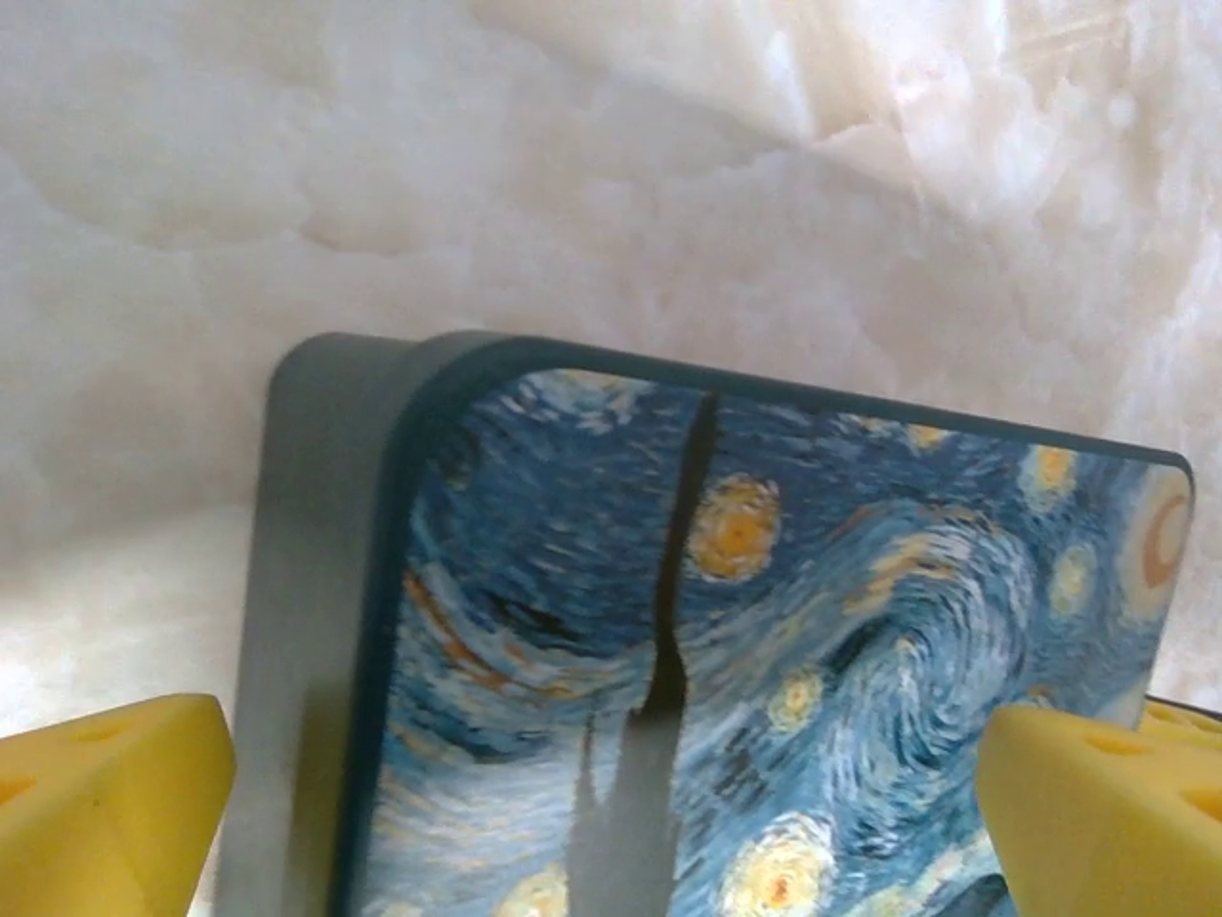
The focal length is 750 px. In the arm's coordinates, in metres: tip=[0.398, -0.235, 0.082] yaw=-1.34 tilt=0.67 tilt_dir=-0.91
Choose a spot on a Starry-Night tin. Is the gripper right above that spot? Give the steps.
Starry-Night tin: pixel (621, 635)
Spot straight below the gripper: (604, 739)
Offset right in the picture ≈ -0.006 m, ignoring height (the point only appears right of the landing spot because of the viewpoint)
Offset up in the picture ≈ 0.019 m
Picture right, in the arm's axes = (cos(yaw), sin(yaw)) = (cos(-1.34), sin(-1.34)) = (0.229, -0.973)
Picture up, in the arm's axes = (-sin(yaw), cos(yaw)) = (0.973, 0.229)
Move = offset right × picture right + offset up × picture up = -0.006 × (0.229, -0.973) + 0.019 × (0.973, 0.229) = (0.017, 0.010) m
Target = tip + move = (0.398, -0.235) + (0.017, 0.010) = (0.415, -0.225) m
Length of the move = √(0.017² + 0.010²) = 0.01972 m
Lined up (within 0.02 m)? 0.01972 < 0.02, so yes
